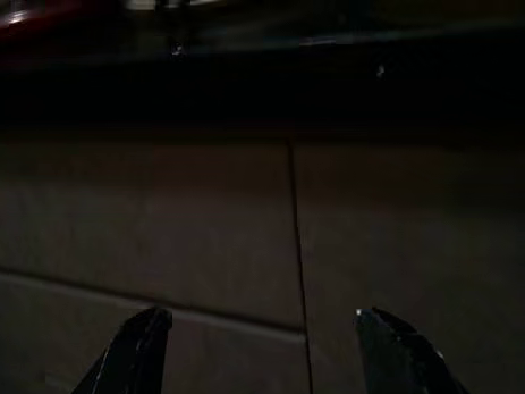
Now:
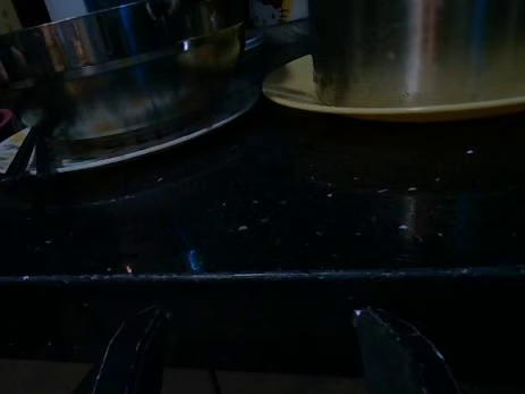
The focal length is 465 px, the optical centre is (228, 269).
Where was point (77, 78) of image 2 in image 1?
out of view
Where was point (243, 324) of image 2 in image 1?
[321, 99]
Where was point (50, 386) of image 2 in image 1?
[166, 170]
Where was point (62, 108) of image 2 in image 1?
out of view
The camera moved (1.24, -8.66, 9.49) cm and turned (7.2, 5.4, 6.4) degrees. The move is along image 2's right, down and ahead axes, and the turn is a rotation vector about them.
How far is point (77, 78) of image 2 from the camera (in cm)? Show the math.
Match in image 1: out of view, so can't triangulate
Estimated depth ≈ 24.9 cm
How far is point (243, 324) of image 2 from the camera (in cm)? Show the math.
Match in image 1: (321, 99)
Lens distortion: small
Corrected for the turn = (321, 99) rotated by (-7.2, -5.4, -6.4) degrees = (258, 158)
Shift in y = 158 − 324 = -166 px
Pixels from centre = 158 − 269 = -111 px
Depth = (focal length × move down − pixels from centre × move ahead) / shift = (465 × (-8.66) − (-111) × 9.49) / (-166) = (-4026.9 − (-1053.39)) / (-166) = -2973.51 / (-166) = 17.9 cm
